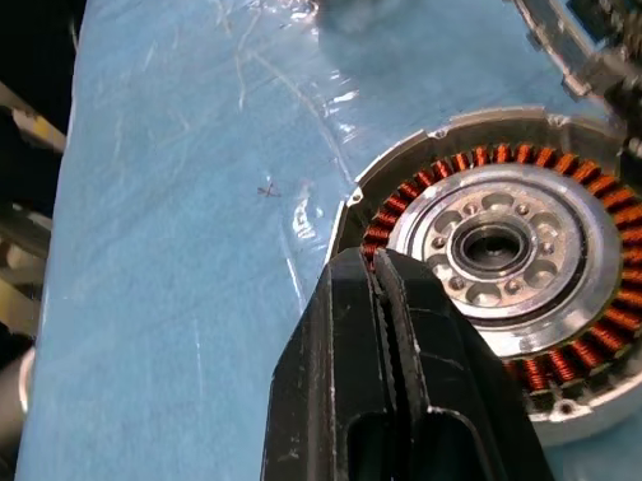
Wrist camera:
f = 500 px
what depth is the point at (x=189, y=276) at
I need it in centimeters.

~20.8 cm

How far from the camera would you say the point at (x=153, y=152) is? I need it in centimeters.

~27.1 cm

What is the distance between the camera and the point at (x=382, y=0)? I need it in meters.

~0.268 m

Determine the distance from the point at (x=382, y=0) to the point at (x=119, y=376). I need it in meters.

~0.226 m

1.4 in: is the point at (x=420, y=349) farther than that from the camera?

Yes

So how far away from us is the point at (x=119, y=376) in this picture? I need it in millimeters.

~193 mm

